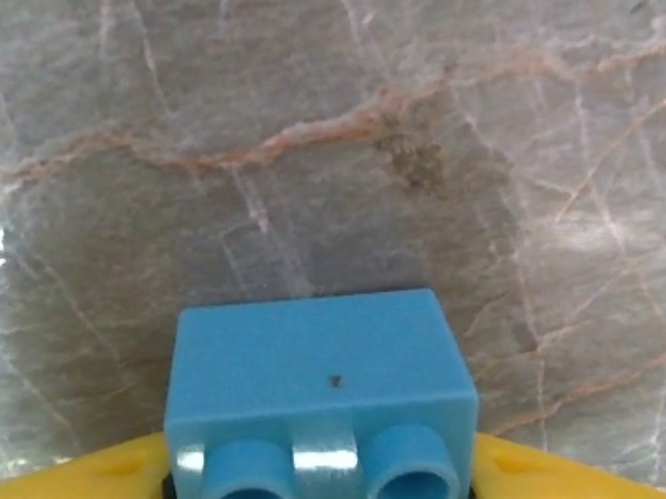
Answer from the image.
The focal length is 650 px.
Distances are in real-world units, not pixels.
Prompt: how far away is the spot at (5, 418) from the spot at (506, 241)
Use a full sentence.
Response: A string stretched from the spot at (506, 241) to the spot at (5, 418) would measure 0.068 m.

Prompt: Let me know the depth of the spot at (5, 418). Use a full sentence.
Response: From the viewpoint of this photo, the spot at (5, 418) is 0.084 m away.

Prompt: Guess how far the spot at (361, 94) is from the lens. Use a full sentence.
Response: In camera coordinates, the spot at (361, 94) has a depth of 0.069 m.

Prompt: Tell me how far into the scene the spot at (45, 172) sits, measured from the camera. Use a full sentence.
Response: The camera is separated from the spot at (45, 172) by 0.069 m.

